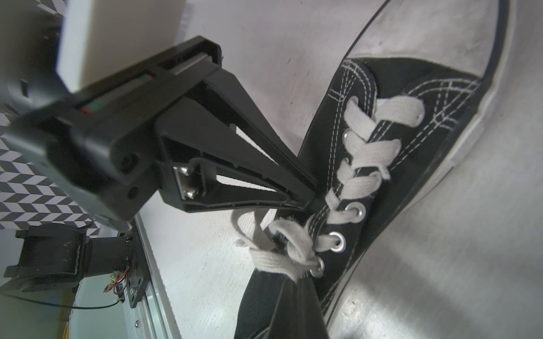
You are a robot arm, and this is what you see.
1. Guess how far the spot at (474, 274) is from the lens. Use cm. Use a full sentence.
The spot at (474, 274) appears at a camera distance of 9.1 cm.
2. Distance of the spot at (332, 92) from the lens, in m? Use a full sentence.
The camera is separated from the spot at (332, 92) by 0.124 m.
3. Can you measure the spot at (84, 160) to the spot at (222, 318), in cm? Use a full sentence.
The estimated distance from the spot at (222, 318) to the spot at (84, 160) is 19.0 cm.
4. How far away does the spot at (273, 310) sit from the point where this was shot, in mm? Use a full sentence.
The camera sees the spot at (273, 310) at a depth of 120 mm.
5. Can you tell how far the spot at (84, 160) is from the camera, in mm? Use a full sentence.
The z-distance from the camera to the spot at (84, 160) is 72 mm.
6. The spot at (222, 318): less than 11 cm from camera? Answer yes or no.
No
